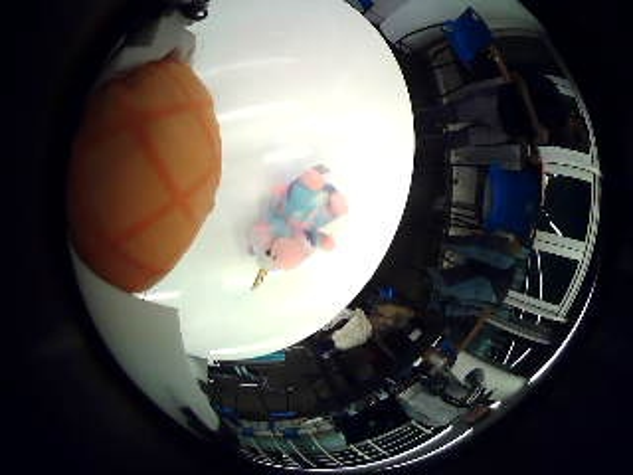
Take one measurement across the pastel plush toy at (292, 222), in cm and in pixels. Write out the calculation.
True size ≈ 13.5 cm
Opposite edges: (249, 245), (343, 197)
Size in pixels = √((343 − 249)² + (245 − 197)²) = 106 px
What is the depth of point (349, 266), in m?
0.276
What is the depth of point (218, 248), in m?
0.181
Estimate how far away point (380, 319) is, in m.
0.799
